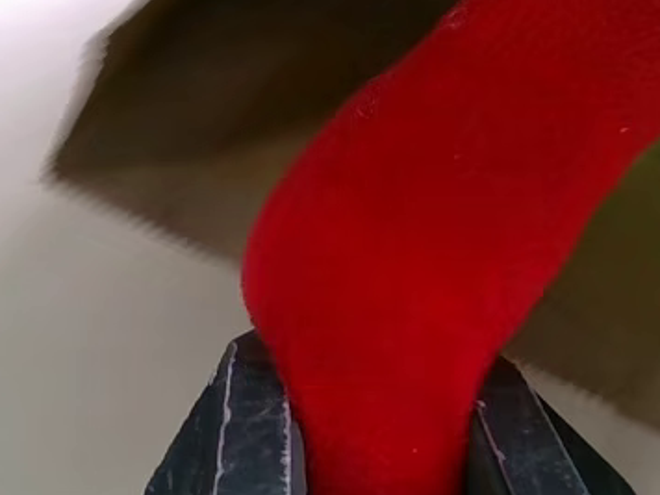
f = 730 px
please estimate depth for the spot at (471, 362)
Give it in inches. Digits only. 2.9
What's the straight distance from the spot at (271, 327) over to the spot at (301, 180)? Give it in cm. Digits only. 1.7
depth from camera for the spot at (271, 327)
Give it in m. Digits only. 0.076
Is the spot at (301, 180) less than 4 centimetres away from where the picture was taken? No.
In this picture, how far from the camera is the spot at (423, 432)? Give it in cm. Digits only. 6.9
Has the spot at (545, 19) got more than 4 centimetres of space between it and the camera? Yes.
